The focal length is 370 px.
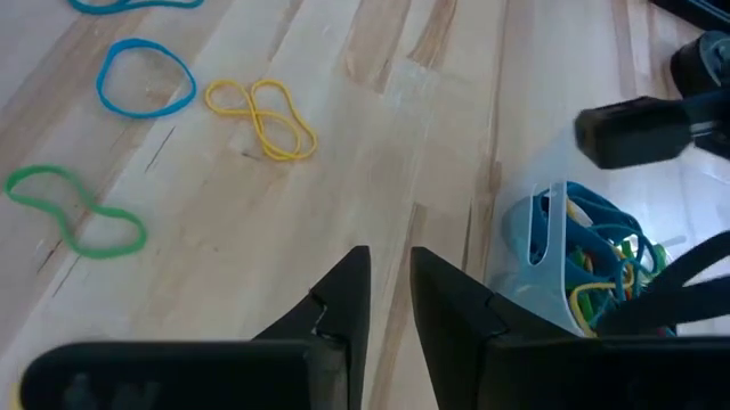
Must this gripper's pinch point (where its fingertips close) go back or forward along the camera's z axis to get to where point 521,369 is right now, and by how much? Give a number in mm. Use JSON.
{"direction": "back", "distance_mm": 57}

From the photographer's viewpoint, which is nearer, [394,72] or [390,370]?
[390,370]

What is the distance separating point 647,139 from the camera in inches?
6.09

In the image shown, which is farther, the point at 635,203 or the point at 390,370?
the point at 635,203

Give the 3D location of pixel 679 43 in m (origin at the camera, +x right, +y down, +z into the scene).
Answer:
(0.399, -0.202, 0.464)

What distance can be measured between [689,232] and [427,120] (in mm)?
269

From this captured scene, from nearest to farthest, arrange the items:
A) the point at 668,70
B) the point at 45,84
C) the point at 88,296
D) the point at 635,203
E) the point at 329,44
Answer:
the point at 88,296, the point at 45,84, the point at 329,44, the point at 635,203, the point at 668,70

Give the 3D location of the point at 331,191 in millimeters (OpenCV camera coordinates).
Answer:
(-21, -8, 249)

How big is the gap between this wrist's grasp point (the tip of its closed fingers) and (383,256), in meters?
0.134

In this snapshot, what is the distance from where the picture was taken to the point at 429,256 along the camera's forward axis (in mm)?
98

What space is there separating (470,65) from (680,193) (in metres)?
0.240

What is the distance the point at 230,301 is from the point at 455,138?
20.4cm

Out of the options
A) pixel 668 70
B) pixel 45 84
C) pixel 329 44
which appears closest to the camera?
pixel 45 84

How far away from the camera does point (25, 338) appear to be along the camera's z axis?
0.174 meters

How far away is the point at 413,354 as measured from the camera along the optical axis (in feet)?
0.736

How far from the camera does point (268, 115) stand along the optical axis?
0.842 ft

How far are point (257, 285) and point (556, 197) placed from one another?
0.580 ft

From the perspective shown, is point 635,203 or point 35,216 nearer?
point 35,216

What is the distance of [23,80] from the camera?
0.715 feet

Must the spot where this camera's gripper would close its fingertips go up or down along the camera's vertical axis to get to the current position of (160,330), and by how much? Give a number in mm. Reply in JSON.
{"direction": "down", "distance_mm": 48}

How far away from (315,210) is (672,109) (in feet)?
0.615

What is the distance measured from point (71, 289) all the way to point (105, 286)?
15 mm

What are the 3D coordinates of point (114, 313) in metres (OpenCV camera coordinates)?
(-0.127, 0.057, 0.188)

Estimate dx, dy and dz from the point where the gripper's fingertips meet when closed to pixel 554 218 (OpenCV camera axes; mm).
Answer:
(93, -11, 91)

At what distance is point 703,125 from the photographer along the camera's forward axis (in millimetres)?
160

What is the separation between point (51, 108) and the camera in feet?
0.710

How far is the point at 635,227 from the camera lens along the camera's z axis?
27.5 centimetres
